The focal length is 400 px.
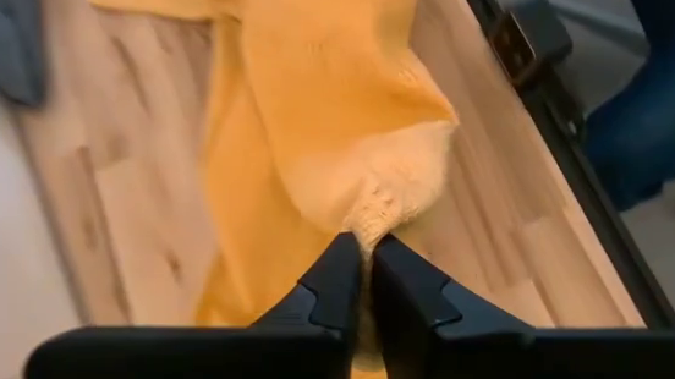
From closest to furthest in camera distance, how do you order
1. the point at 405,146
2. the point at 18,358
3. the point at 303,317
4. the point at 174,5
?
the point at 303,317 → the point at 405,146 → the point at 18,358 → the point at 174,5

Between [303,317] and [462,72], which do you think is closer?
[303,317]

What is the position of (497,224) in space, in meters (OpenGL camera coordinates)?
(0.121, -0.027, -0.306)

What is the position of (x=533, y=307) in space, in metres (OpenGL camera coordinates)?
(0.142, -0.085, -0.291)

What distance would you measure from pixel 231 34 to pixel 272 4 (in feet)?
0.236

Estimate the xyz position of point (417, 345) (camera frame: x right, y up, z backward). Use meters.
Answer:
(0.013, -0.026, -0.067)

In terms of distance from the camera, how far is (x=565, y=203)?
11.86 inches

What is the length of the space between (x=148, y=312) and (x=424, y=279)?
0.326 m

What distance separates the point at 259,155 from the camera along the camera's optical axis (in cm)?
32.4

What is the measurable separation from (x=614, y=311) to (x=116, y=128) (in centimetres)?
43.5

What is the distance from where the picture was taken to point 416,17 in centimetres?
34.9

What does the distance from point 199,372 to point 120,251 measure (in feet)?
1.191

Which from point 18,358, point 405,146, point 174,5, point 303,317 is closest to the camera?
point 303,317

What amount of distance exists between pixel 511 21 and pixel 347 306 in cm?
28.6

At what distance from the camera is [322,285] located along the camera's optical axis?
0.072m

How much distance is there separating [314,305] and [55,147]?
412 mm

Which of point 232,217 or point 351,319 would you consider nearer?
point 351,319

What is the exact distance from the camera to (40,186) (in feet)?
1.201

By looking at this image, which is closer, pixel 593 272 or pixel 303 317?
pixel 303 317

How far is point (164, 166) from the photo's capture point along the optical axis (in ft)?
1.155

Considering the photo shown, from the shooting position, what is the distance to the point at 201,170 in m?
0.343

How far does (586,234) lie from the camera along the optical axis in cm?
29.5

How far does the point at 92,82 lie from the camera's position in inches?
14.80
